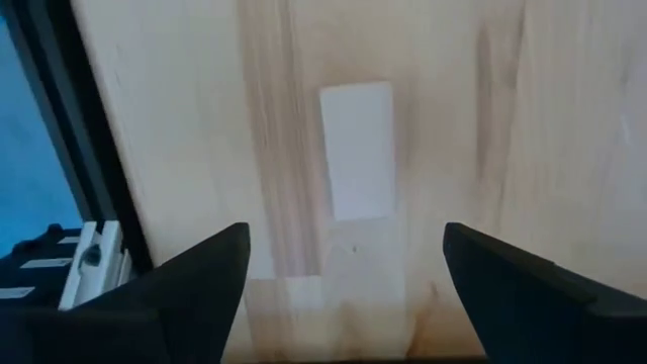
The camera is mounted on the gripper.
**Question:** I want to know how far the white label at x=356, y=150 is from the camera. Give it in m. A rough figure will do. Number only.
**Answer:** 0.15

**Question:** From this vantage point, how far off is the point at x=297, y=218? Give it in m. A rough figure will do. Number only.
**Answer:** 0.16

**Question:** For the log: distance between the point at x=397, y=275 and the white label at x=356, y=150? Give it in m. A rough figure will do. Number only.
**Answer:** 0.07

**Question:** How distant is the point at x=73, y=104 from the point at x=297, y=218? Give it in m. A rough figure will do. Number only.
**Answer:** 0.11

